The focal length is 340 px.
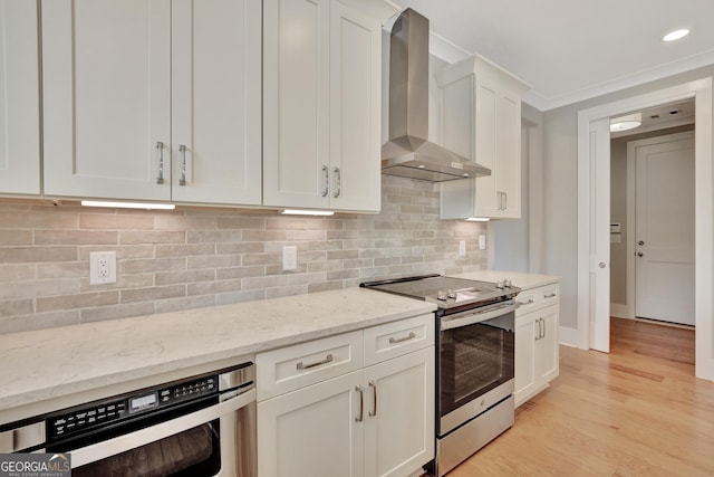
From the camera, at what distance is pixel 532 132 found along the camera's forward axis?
3.94m

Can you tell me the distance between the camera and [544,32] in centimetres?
247

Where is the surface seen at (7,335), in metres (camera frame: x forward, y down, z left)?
(1.19, 0.34, 1.23)

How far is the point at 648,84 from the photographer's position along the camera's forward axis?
3160 mm

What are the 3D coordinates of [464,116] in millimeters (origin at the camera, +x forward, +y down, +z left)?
(2490, -898, -795)

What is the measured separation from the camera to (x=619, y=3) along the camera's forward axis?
2.17m

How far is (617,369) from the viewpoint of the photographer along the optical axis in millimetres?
3098

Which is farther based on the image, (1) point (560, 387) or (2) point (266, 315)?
(1) point (560, 387)

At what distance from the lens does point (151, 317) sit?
1.42 metres

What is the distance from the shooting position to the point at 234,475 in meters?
1.07

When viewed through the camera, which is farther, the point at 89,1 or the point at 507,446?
the point at 507,446

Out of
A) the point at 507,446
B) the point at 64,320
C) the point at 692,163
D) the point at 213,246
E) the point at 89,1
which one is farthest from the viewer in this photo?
the point at 692,163

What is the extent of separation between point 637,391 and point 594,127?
100 inches

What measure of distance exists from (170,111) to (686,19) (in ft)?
11.0

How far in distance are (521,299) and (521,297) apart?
0.02 meters

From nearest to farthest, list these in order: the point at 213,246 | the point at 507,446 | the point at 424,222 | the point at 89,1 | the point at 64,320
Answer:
1. the point at 89,1
2. the point at 64,320
3. the point at 213,246
4. the point at 507,446
5. the point at 424,222

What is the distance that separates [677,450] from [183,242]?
9.59 feet

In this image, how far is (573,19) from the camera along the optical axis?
232cm

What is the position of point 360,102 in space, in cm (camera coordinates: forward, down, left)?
(178, -72, -2)

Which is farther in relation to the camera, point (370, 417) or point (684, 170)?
point (684, 170)

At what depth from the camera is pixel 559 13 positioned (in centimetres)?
225

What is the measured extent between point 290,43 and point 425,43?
43.5 inches

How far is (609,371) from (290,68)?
359 centimetres
